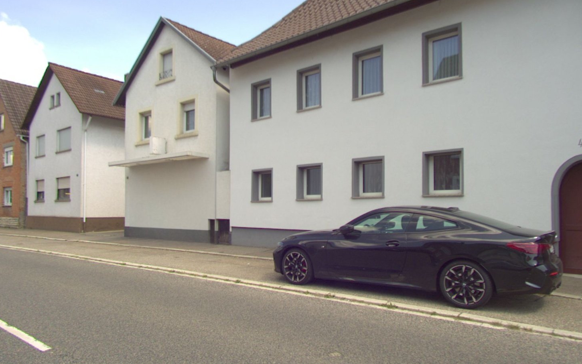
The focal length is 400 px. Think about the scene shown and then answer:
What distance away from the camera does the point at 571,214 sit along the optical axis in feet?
26.3

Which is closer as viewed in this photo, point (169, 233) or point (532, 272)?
point (532, 272)

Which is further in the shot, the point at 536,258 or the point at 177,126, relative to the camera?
the point at 177,126

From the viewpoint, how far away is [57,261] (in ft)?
36.2

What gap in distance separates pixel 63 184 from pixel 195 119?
1218 cm

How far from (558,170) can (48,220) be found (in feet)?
81.6

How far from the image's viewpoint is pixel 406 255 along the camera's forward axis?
591 cm

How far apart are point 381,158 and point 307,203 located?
2556 mm

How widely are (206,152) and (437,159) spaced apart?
811 cm

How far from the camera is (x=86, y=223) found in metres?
20.9

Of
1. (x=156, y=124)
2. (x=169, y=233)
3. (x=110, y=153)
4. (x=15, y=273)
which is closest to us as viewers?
(x=15, y=273)

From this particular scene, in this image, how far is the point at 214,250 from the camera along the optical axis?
12.8 metres

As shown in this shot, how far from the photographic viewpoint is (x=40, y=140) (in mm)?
24921

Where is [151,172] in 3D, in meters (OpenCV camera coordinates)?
(-5.84, -0.38, 16.55)

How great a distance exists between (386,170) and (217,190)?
6411 mm

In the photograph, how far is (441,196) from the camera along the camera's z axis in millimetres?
9277

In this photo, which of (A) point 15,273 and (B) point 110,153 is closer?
(A) point 15,273

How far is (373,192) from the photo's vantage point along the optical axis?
11.3m

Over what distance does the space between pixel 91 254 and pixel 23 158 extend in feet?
58.8

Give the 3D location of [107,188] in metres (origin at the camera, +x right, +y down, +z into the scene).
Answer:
(-10.24, 0.37, 21.91)

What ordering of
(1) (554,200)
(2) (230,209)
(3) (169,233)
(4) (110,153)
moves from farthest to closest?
1. (4) (110,153)
2. (3) (169,233)
3. (2) (230,209)
4. (1) (554,200)

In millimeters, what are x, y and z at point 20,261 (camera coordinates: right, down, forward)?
(-7711, 2210, 10987)

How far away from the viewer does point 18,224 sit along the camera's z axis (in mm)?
25533
